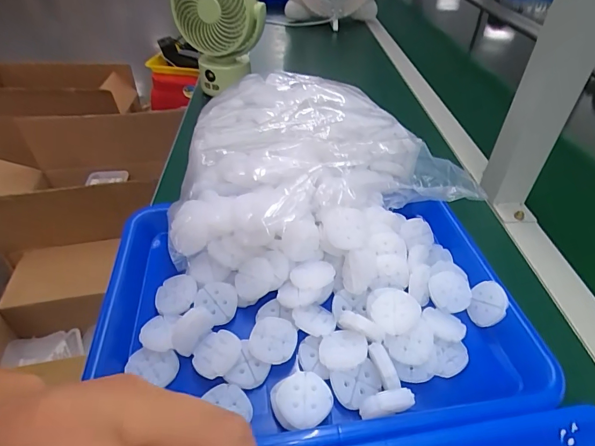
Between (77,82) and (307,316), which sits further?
(77,82)

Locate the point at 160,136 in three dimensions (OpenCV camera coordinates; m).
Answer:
(-0.385, -0.243, 1.093)

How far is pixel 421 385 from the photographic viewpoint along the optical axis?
28.9 cm

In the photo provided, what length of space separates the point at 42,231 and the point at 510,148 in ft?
3.18

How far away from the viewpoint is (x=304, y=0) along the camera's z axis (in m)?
1.00

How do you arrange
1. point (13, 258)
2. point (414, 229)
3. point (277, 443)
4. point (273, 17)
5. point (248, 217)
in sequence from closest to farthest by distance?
point (277, 443) < point (248, 217) < point (414, 229) < point (13, 258) < point (273, 17)

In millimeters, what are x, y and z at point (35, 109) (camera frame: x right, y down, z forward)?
(-729, -317, 1087)

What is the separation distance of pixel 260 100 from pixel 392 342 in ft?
1.15

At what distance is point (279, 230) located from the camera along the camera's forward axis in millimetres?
344

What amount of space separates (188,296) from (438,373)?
209 mm

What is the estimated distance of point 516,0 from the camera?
1.98m

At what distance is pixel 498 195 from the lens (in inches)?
17.84

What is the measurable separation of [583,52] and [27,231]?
1059mm

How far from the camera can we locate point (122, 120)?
106.1 centimetres

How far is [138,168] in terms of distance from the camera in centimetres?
115.3

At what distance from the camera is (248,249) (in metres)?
0.35

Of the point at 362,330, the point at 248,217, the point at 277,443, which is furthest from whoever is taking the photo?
the point at 248,217

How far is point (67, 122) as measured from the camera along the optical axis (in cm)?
105.9

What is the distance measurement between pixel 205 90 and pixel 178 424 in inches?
24.06

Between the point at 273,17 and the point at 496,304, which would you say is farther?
the point at 273,17

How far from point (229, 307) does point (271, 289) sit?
0.04 metres

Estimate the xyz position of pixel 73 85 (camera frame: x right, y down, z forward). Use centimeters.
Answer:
(-67.5, -41.7, 117.8)
